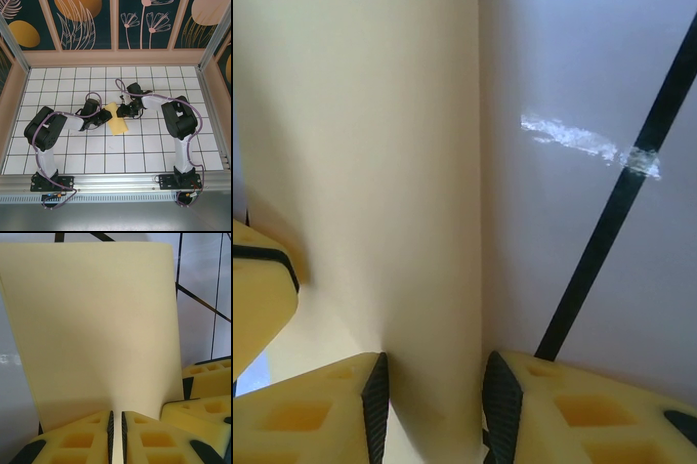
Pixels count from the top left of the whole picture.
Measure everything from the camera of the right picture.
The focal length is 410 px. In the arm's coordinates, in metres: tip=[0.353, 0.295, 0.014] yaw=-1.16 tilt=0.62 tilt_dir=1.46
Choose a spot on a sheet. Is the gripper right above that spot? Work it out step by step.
Sheet: pixel (372, 157)
Spot straight below the gripper: (442, 371)
Offset right in the image ≈ -0.018 m
Offset up in the image ≈ 0.049 m
Image right, in the arm's axes = (cos(yaw), sin(yaw)) = (cos(-1.16), sin(-1.16)) = (0.399, -0.917)
Image up, in the arm's axes = (-sin(yaw), cos(yaw)) = (0.917, 0.399)
Move = offset right × image right + offset up × image up = -0.018 × (0.399, -0.917) + 0.049 × (0.917, 0.399) = (0.038, 0.036) m
Target = tip + move = (0.353, 0.295) + (0.038, 0.036) = (0.391, 0.331) m
Length of the move = √(0.038² + 0.036²) = 0.052 m
Lined up (within 0.02 m)? 0.052 ≥ 0.02, so no
